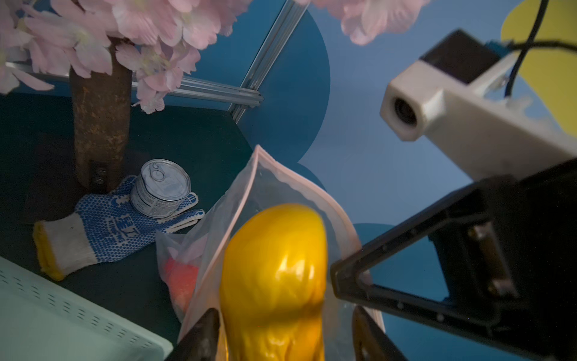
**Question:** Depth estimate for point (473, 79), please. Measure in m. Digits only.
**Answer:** 0.09

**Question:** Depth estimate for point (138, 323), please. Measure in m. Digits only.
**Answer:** 0.27

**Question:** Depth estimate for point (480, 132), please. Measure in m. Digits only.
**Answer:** 0.10

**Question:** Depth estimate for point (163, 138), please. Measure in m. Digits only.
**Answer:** 0.42

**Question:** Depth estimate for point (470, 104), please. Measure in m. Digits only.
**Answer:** 0.09

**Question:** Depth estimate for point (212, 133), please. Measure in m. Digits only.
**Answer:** 0.52

